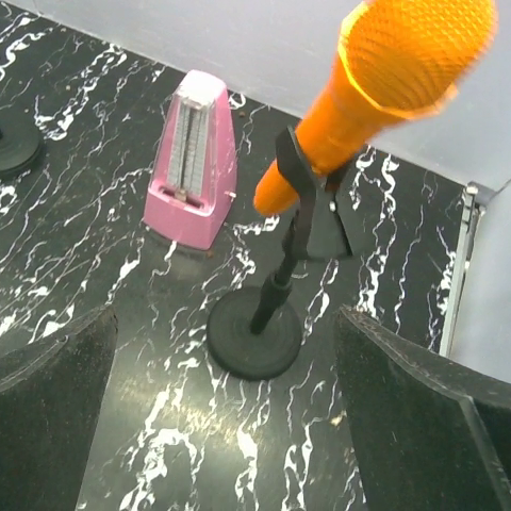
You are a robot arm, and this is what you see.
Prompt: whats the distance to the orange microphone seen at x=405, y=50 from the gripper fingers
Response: 4.4 in

